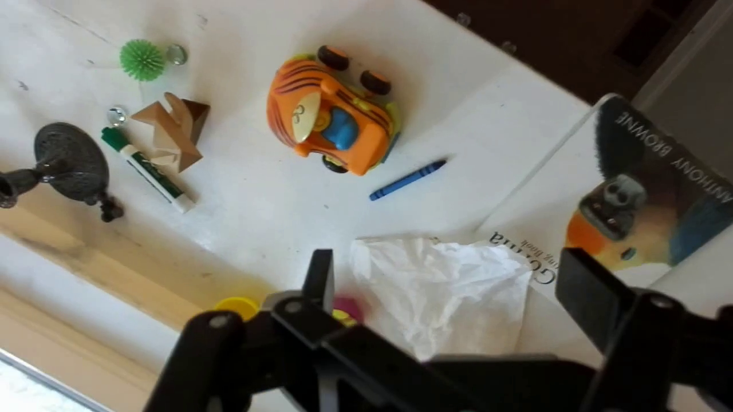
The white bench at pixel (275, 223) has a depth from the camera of 47.3 centimeters.
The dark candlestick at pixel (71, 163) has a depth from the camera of 47.5 centimeters.
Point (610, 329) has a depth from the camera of 12.7 centimeters.
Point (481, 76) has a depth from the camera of 36.7 centimeters.
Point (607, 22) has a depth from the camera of 126.3 centimeters.
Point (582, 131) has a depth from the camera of 36.4 centimeters.
